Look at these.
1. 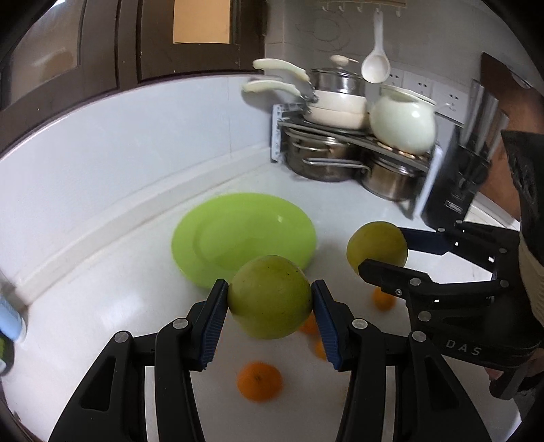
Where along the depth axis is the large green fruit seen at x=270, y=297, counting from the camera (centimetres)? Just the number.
9.7

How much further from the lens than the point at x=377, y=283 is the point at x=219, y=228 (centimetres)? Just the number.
21.2

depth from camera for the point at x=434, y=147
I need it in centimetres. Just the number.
29.2

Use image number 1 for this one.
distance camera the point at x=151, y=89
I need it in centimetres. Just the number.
25.7

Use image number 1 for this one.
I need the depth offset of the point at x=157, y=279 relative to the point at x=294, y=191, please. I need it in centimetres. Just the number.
-18.8

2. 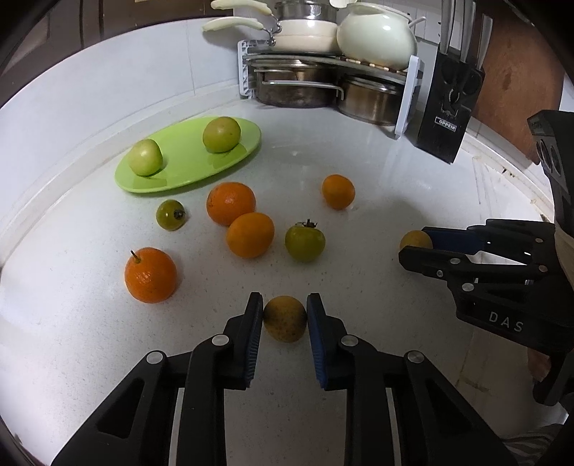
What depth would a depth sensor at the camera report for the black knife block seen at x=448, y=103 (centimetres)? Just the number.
24.3

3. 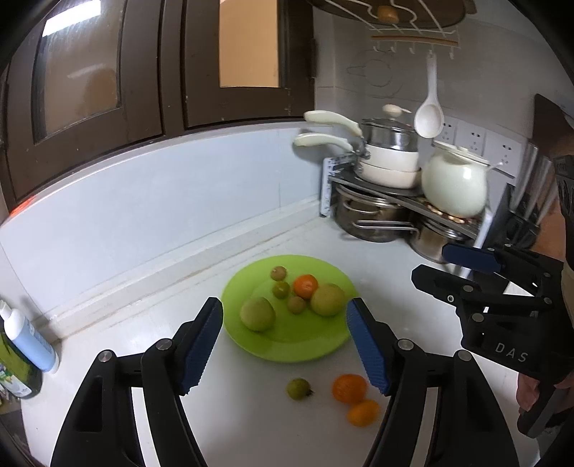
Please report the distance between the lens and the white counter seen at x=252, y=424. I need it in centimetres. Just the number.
19.4

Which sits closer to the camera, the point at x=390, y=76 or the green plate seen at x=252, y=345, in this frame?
green plate seen at x=252, y=345

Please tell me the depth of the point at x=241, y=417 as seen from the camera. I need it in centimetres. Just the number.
20.0

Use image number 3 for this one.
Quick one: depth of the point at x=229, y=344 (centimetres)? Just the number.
29.3

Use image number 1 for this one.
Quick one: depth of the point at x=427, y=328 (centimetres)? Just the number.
6.8

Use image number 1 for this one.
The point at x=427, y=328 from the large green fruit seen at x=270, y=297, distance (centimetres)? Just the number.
7.9

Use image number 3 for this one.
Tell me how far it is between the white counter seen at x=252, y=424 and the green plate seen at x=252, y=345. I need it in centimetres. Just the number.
11.1

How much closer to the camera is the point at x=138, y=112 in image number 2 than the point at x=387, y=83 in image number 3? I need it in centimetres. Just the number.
9.0

